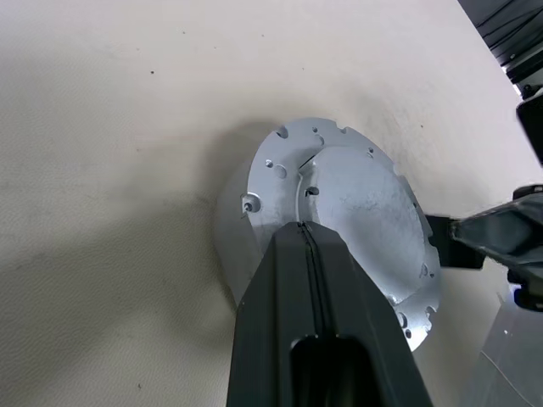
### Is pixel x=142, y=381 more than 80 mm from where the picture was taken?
Yep

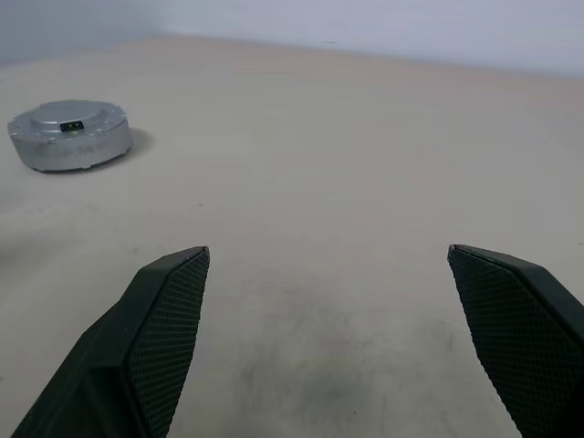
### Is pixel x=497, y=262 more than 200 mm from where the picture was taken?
Nope

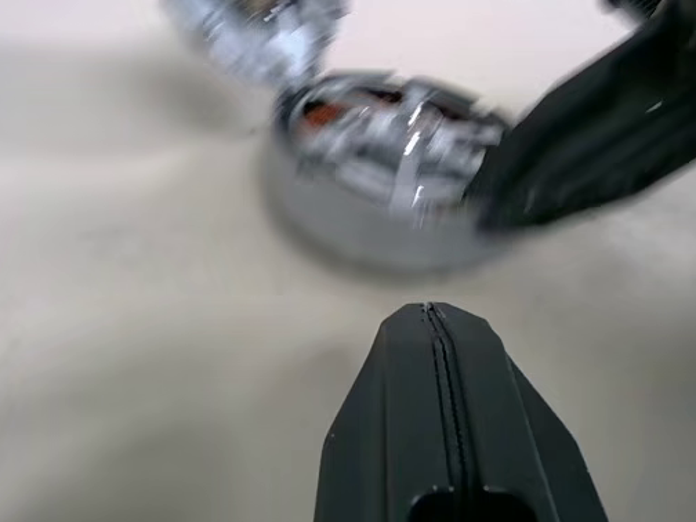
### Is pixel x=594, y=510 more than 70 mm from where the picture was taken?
Nope

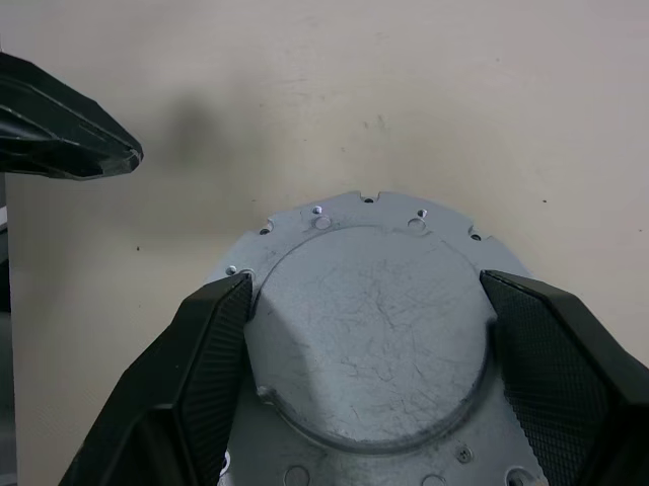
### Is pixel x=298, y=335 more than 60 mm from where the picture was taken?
Yep

